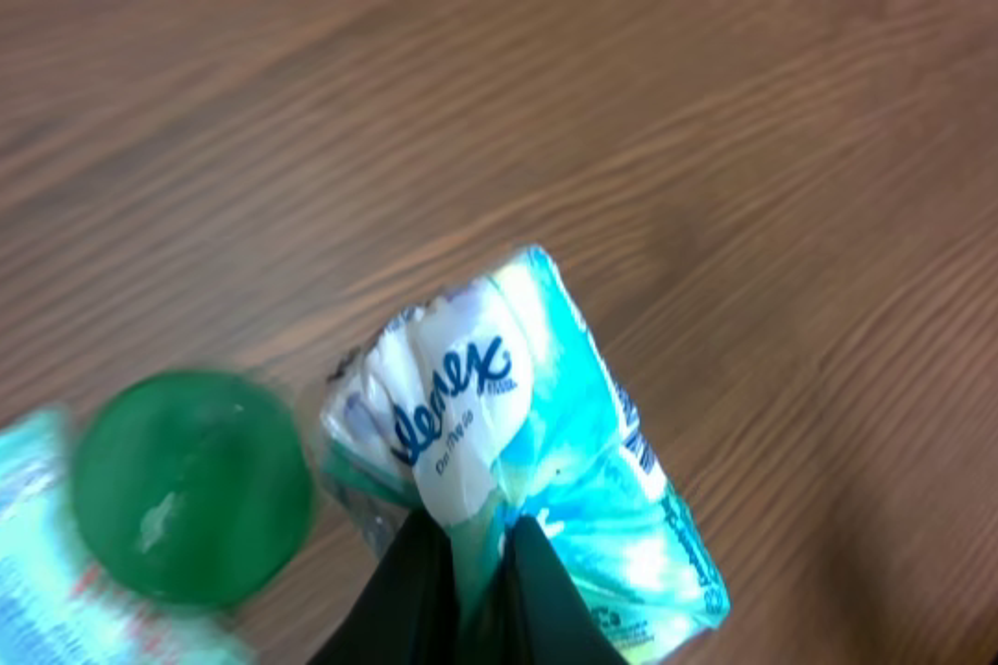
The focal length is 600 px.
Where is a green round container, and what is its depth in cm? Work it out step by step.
Position in the image: (191, 481)
Edges: (192, 370), (192, 604)
Size in the image = 604 − 370 = 234 px
True size ≈ 6.2 cm
Distance = focal length × true size / size in the image = 600 × 6.2 / 234 = 15.9 cm
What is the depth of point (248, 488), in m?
0.165
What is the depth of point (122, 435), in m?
0.158
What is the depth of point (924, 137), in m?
0.421
